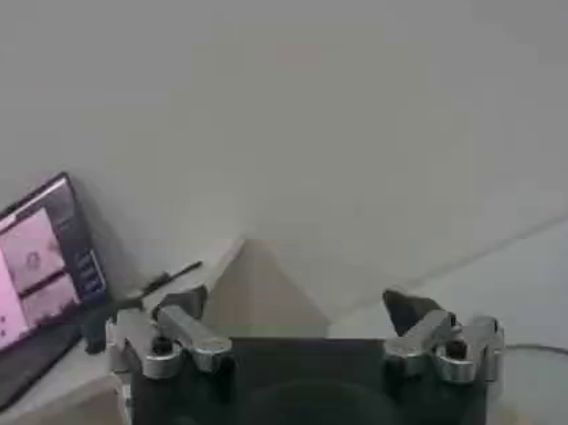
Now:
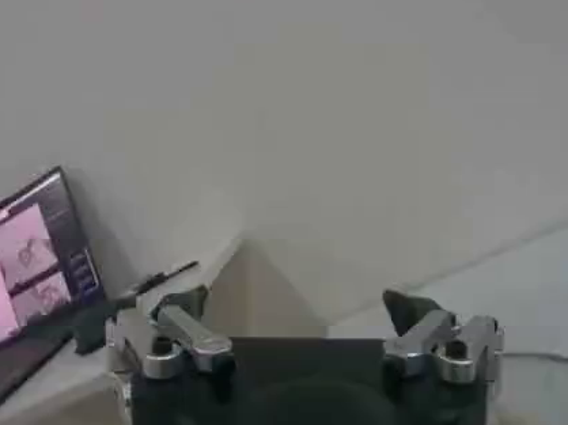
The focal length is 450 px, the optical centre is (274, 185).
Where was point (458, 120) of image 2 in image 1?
[455, 118]
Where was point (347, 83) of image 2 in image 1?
[345, 84]
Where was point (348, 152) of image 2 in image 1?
[348, 152]
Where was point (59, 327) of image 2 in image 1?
[69, 327]
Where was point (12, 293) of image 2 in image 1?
[22, 296]
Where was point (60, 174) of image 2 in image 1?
[65, 179]
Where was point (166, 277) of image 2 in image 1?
[171, 277]
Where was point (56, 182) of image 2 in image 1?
[62, 187]
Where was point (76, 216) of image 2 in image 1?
[81, 218]
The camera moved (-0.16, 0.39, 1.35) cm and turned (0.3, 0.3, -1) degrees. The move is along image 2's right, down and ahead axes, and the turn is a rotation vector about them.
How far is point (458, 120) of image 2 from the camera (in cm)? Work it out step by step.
In image 1: (455, 118)
Lens distortion: small
With the camera's turn undone = (455, 118) rotated by (-0.3, -0.3, 1) degrees = (453, 124)
Shift in x = 453 − 458 = -5 px, too small to triangulate
Depth ≈ 61.7 cm
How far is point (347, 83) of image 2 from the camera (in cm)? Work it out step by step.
In image 1: (345, 84)
Lens distortion: small
With the camera's turn undone = (345, 84) rotated by (-0.3, -0.3, 1) degrees = (344, 88)
Shift in y = 88 − 83 = 5 px, too small to triangulate
Depth ≈ 63.6 cm
